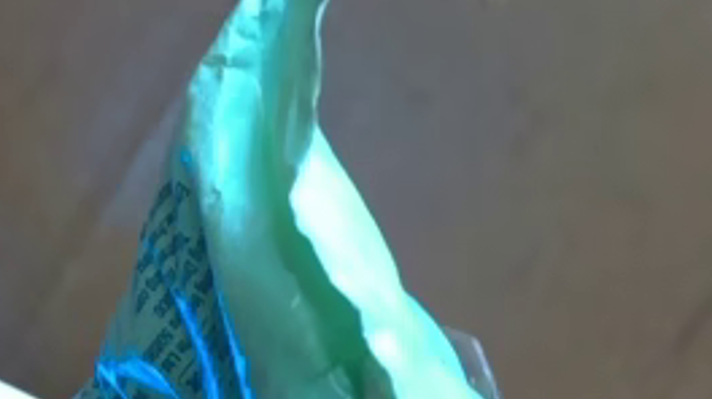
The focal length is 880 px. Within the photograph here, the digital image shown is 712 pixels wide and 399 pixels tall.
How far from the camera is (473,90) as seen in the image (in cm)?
21.8

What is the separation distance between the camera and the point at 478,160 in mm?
222

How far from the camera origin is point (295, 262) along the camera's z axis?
0.274 feet

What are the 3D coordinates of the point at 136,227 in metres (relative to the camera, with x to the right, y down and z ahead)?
(-0.058, 0.008, 0.239)

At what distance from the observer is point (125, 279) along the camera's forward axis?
0.802ft

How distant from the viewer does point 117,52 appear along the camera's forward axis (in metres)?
0.226

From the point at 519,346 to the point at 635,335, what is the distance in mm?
31

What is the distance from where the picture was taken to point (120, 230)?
0.786ft

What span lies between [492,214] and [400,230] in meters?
0.024

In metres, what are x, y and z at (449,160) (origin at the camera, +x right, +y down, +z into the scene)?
(0.024, -0.010, 0.223)

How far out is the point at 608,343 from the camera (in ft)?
0.761

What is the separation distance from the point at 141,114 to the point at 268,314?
15.8 centimetres

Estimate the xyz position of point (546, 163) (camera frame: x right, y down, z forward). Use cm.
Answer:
(4.8, -0.9, 22.0)

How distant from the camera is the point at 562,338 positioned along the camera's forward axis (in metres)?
0.233

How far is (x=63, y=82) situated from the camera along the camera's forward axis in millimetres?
230
